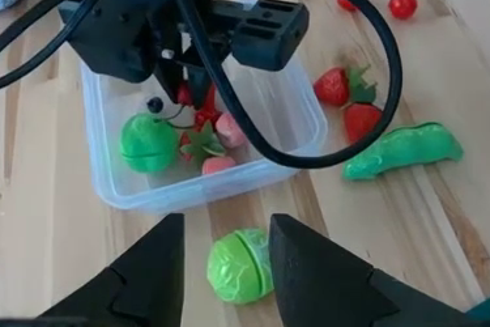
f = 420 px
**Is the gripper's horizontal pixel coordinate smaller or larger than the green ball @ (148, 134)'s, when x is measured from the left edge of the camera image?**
larger

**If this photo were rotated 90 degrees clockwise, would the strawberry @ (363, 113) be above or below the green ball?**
below

